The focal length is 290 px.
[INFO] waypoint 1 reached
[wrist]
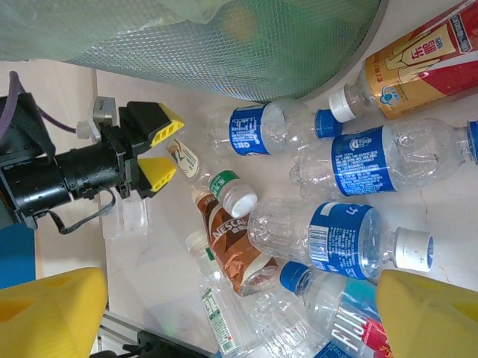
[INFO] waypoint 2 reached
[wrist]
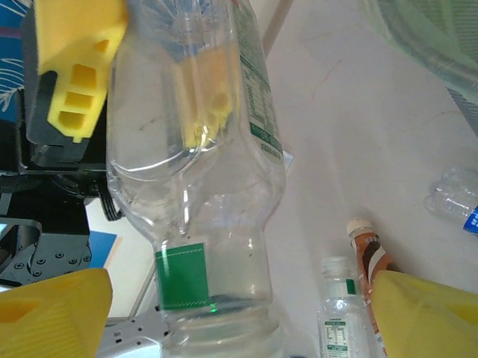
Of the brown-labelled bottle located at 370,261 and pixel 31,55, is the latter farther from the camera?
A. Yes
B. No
B
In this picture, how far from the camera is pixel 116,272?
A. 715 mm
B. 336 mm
A
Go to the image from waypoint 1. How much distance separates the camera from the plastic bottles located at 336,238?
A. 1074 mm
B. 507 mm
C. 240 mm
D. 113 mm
C
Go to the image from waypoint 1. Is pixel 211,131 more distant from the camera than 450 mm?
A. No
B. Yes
A
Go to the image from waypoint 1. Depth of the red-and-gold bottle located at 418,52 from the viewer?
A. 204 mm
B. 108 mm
A
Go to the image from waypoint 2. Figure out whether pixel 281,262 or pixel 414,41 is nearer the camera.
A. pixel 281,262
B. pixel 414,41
B
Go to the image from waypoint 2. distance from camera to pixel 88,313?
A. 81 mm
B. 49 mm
A
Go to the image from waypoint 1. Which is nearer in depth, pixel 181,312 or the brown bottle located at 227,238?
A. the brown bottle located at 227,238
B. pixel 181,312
A
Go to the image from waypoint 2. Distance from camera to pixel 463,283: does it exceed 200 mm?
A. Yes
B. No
A
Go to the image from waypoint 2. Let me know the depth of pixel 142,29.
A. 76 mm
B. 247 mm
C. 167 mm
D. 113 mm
D
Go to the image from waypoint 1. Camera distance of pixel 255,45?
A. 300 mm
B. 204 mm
B
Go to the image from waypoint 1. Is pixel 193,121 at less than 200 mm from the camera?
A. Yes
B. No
B
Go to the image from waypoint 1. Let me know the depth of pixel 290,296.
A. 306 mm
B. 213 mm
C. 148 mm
A
